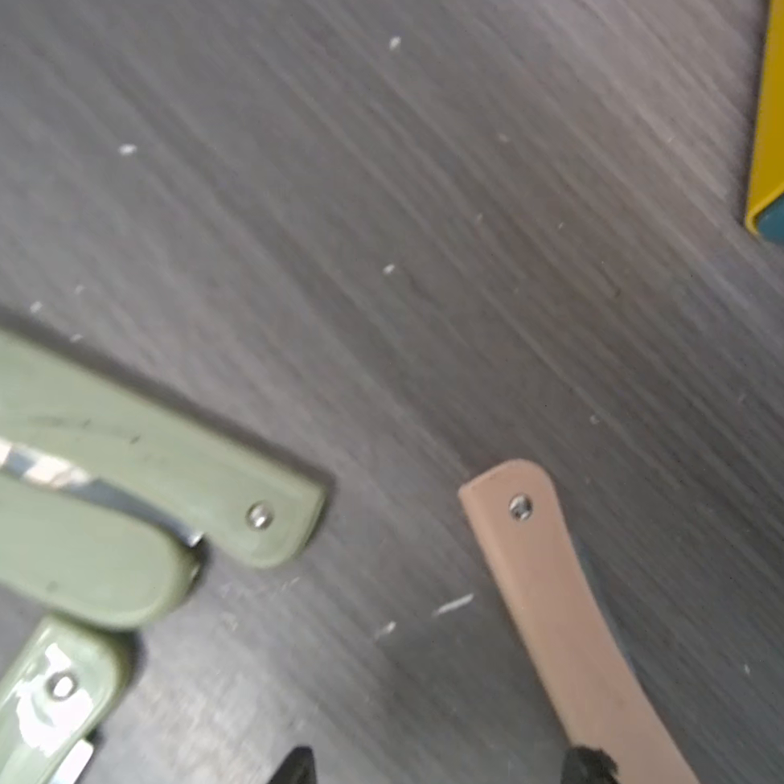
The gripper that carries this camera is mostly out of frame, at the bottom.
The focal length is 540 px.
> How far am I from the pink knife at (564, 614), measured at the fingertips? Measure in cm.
Approx. 4.8 centimeters.
